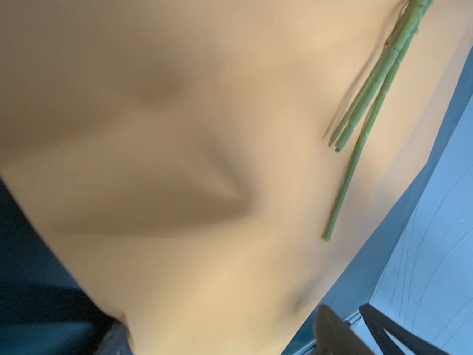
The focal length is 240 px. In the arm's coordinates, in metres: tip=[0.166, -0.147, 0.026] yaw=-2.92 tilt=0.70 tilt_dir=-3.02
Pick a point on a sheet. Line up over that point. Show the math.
Sheet: pixel (148, 100)
Going straight down, the gripper lands at: (189, 284)
Offset right in the picture ≈ -0.007 m
Offset up in the picture ≈ 0.077 m
Picture right, in the arm's axes = (cos(yaw), sin(yaw)) = (cos(-2.92), sin(-2.92)) = (-0.976, -0.220)
Picture up, in the arm's axes = (-sin(yaw), cos(yaw)) = (0.220, -0.976)
Move = offset right * picture right + offset up * picture up = -0.007 * (-0.976, -0.220) + 0.077 * (0.220, -0.976) = (0.024, -0.074) m
Goal = tip + move = (0.166, -0.147) + (0.024, -0.074) = (0.190, -0.221) m
Distance to move = sqrt(0.024^2 + (-0.074)^2) = 0.078 m
Lined up before the move (within 0.02 m)? 0.078 >= 0.02, so no
